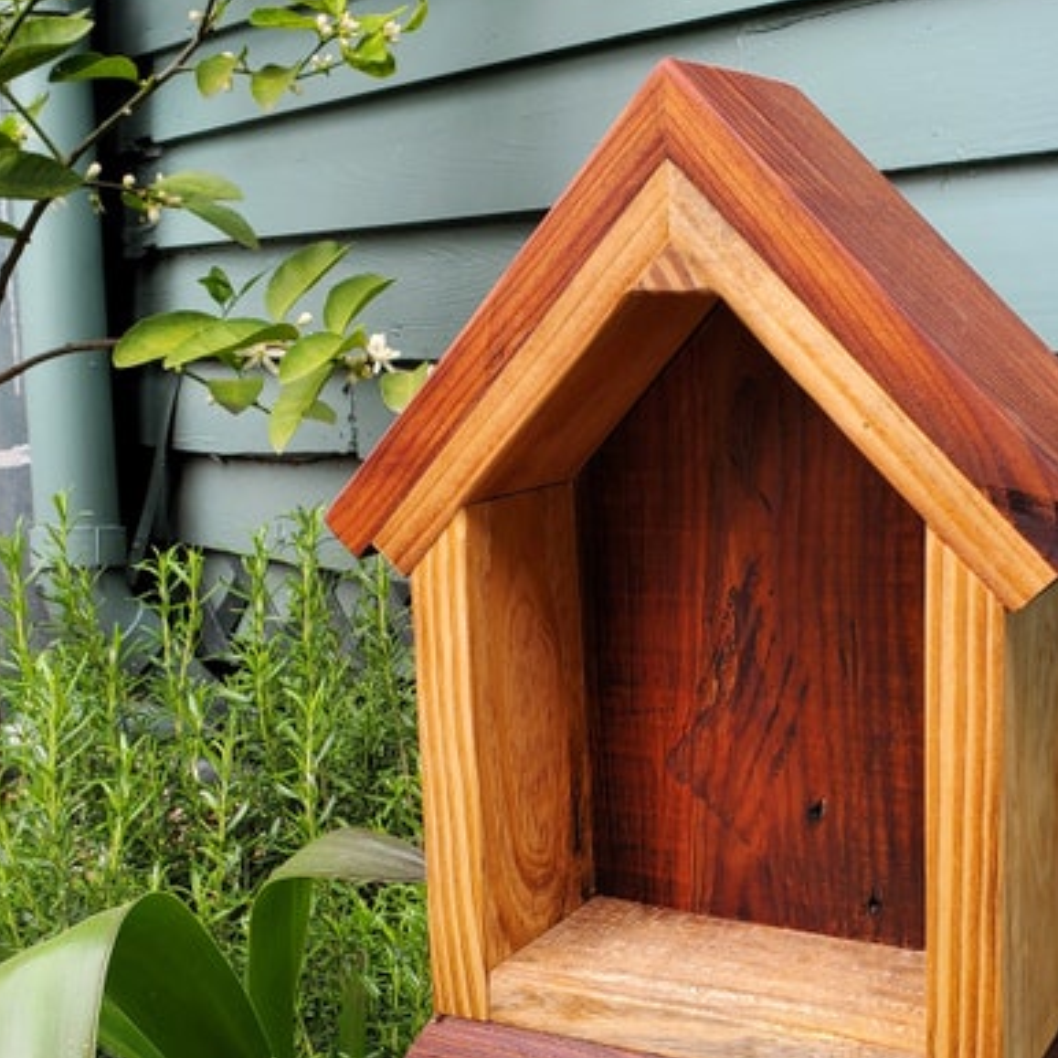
From where the picture was taken, the vertical wood side post located at column 999, row 834 is about 71.9 cm away.
The breadth of the dark red wood grain panel is about 11.6 cm.
At its longest, the dark red wood grain panel measures roughly 21.0 cm.
